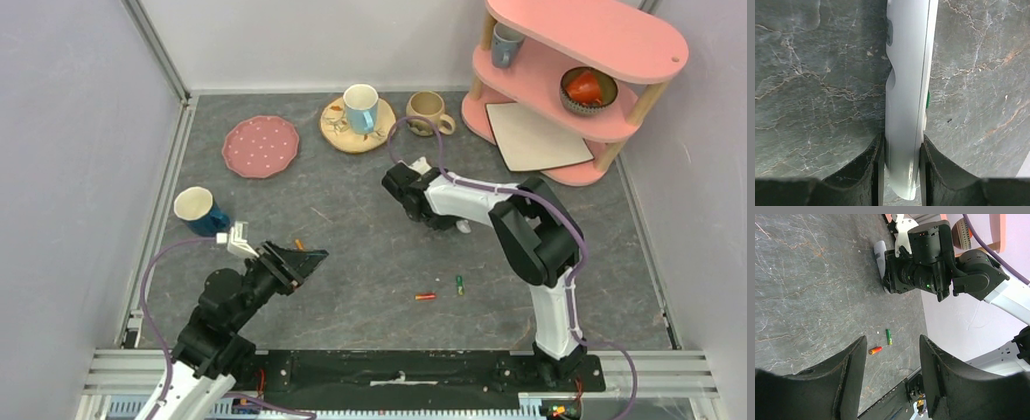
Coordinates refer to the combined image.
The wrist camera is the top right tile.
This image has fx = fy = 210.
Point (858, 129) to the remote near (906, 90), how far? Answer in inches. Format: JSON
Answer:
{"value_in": 1.9}
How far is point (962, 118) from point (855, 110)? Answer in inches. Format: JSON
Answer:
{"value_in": 4.9}
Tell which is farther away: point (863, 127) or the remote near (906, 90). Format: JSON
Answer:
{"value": "point (863, 127)"}
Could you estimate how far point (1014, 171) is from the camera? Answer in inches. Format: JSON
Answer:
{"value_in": 16.8}
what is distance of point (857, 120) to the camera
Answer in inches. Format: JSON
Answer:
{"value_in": 5.4}
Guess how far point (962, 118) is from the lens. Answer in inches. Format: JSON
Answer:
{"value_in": 8.4}
